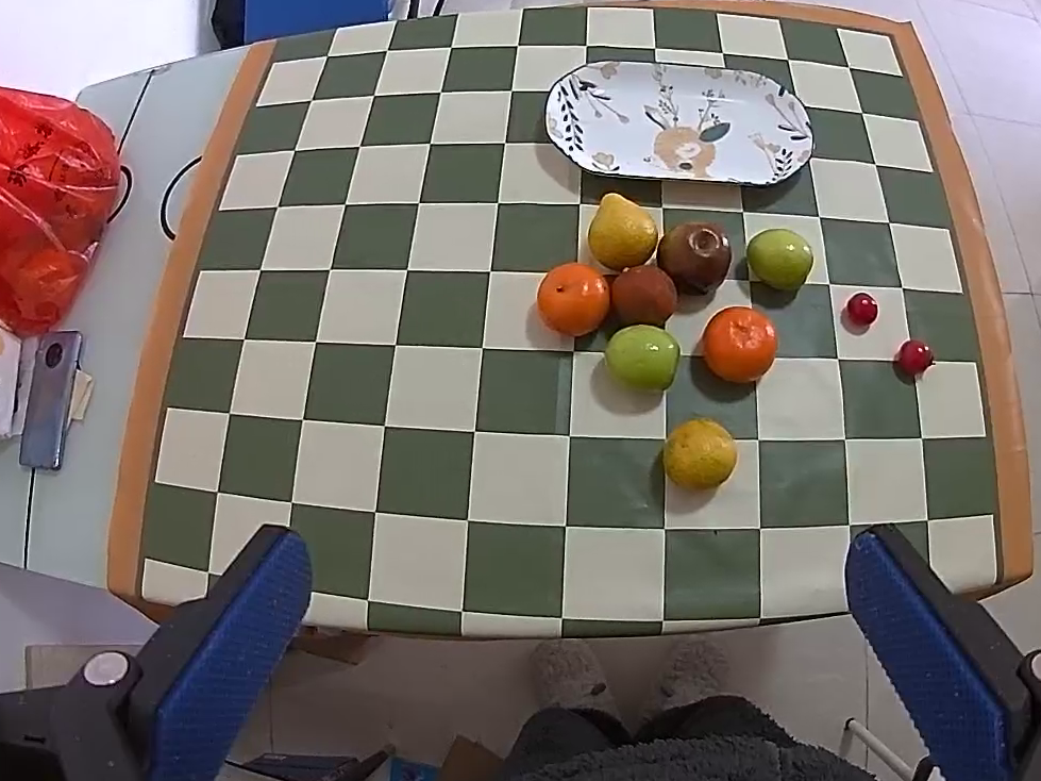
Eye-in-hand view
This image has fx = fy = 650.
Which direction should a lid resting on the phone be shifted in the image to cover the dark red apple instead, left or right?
right
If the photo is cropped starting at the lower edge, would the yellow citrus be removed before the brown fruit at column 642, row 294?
yes
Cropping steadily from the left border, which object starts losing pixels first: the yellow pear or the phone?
the phone
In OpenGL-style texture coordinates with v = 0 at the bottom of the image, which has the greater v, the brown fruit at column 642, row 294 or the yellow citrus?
the brown fruit
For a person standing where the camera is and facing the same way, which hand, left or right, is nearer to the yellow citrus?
right
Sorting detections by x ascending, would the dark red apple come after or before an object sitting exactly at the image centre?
after
